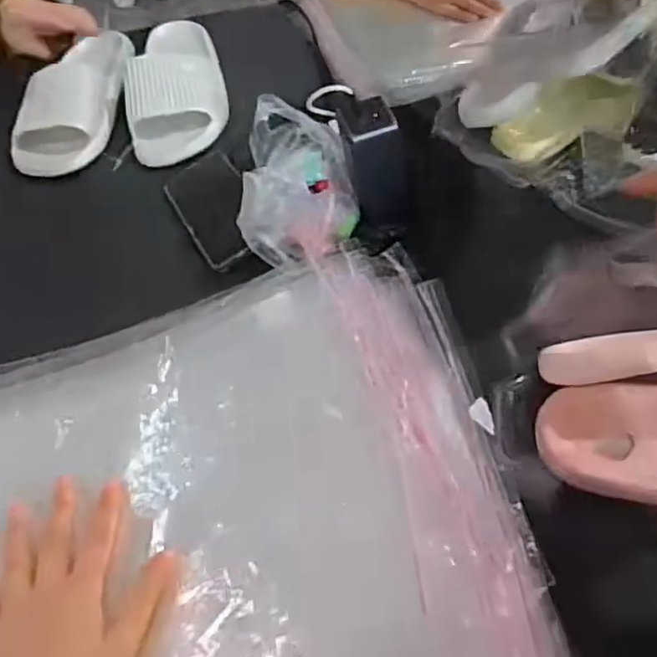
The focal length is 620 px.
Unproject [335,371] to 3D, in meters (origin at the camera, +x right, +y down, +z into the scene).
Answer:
(0.009, 0.031, 0.510)

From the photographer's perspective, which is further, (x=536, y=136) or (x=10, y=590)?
(x=536, y=136)

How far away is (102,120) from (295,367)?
1.551ft

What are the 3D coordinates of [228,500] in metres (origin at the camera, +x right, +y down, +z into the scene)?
(-0.069, 0.121, 0.500)

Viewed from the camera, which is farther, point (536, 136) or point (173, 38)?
point (173, 38)

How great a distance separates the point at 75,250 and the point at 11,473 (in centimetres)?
36.7

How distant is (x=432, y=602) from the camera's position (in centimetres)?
42.9

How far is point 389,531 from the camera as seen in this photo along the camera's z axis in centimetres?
45.3

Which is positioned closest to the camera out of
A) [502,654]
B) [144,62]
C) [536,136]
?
[502,654]

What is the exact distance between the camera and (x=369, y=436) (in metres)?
0.481

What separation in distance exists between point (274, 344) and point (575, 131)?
38.4cm

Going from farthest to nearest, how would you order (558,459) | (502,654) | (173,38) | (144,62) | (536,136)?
(173,38) > (144,62) > (536,136) > (558,459) > (502,654)

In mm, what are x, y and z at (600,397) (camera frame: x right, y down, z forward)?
(214, 53, 471)

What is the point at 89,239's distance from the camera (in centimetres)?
81.8

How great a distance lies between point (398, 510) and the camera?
1.485 ft

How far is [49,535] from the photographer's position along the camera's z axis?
19.98 inches

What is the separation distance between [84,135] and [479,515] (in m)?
0.645

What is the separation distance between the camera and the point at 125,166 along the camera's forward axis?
2.563ft

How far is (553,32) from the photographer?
0.636 meters

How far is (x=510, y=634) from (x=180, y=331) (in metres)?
0.341

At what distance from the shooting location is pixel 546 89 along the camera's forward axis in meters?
0.613

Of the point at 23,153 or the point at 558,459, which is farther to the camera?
the point at 23,153

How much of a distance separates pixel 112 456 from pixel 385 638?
0.807 ft
